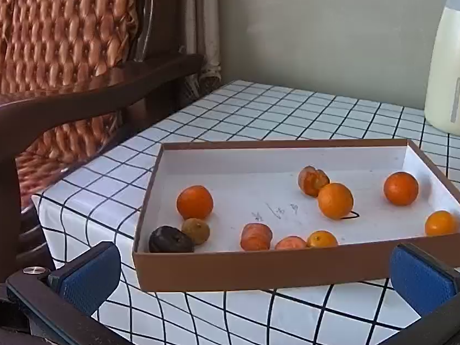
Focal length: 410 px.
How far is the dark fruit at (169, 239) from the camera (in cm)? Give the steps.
Actual span ~ 4.0 cm
Edges: (149, 239), (191, 239)
Apparent span = 191 - 149 = 42 px
Distance from the camera = focal length * actual span / apparent span = 410 * 4.0 / 42 = 39.0 cm
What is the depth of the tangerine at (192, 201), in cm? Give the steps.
Actual span ~ 4.0 cm
Edges: (176, 201), (213, 202)
Apparent span = sqrt((213 - 176)**2 + (202 - 201)**2) = 37 px
Distance from the camera = focal length * actual span / apparent span = 410 * 4.0 / 37 = 44.3 cm
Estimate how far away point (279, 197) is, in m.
0.49
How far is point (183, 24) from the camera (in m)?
0.92
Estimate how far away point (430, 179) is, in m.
0.48
